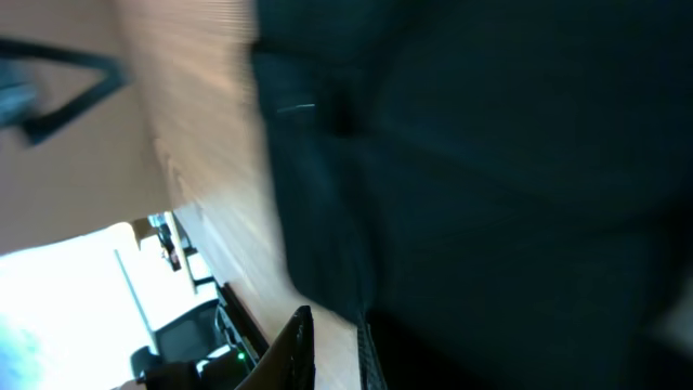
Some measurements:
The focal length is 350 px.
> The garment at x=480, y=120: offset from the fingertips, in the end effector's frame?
46mm right, then 45mm up, then 45mm forward
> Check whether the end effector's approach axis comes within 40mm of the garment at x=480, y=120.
no
